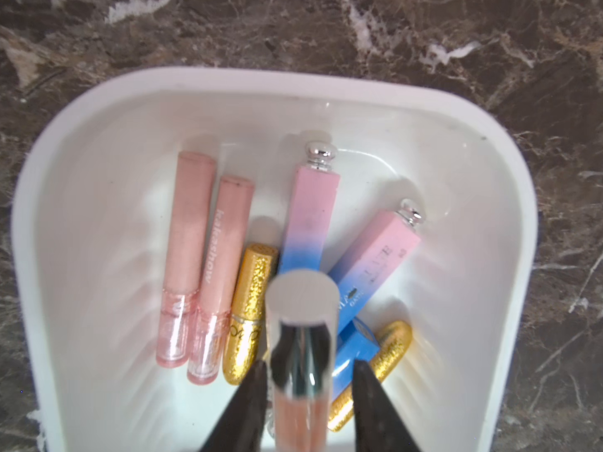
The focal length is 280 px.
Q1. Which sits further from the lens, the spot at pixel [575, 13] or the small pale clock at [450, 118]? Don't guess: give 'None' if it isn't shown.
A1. None

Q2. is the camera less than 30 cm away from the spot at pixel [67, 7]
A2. yes

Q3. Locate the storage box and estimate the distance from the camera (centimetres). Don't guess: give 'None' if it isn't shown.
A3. [50, 227], 8.4 cm

